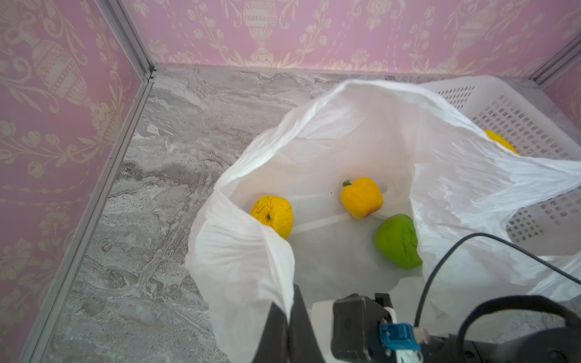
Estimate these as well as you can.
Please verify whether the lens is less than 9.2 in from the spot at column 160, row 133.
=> No
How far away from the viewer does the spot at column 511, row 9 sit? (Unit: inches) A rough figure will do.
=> Estimated at 20 in.
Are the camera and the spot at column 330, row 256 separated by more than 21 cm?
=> Yes
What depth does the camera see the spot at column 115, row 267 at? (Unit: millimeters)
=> Its depth is about 318 mm.
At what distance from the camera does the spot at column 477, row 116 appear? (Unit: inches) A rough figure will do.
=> Estimated at 19 in.
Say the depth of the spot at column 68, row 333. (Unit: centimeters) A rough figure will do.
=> The camera is 28 cm from the spot at column 68, row 333.
